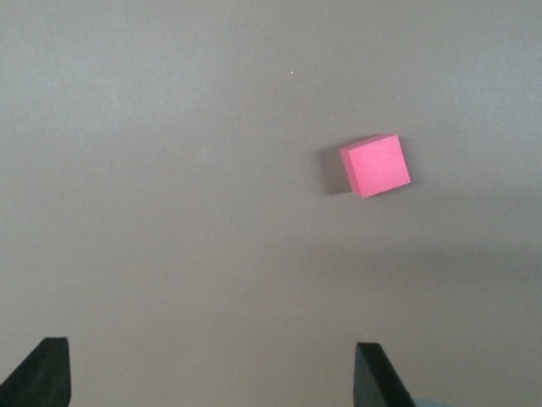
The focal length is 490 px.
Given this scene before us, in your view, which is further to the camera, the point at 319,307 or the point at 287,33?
the point at 319,307

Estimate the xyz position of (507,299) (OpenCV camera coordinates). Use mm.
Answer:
(313, 127, 663)

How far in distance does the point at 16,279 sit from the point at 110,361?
17.0 centimetres

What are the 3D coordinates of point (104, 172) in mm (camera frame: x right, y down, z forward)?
(-219, -41, 625)

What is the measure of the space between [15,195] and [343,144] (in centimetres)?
43.8

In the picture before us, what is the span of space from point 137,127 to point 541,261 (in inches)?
21.91

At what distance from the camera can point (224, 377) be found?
67.3 centimetres

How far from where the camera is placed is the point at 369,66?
611 millimetres

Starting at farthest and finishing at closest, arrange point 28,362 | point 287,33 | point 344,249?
point 344,249 → point 287,33 → point 28,362

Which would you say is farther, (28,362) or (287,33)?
(287,33)

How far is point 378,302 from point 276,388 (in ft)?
0.61

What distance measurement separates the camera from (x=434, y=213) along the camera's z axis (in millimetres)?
643

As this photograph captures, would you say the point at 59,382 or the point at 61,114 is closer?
the point at 59,382

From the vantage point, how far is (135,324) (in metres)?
0.66

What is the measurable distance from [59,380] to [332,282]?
0.53m

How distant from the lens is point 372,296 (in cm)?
65.9

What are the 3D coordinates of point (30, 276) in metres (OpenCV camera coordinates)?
(-0.328, 0.099, 0.644)

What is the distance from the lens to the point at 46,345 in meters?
0.14

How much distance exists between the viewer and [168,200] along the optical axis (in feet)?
2.08

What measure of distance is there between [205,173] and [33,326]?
0.32 metres

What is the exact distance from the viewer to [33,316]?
653mm

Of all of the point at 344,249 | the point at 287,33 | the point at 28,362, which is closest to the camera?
the point at 28,362

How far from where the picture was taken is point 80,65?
60.2cm
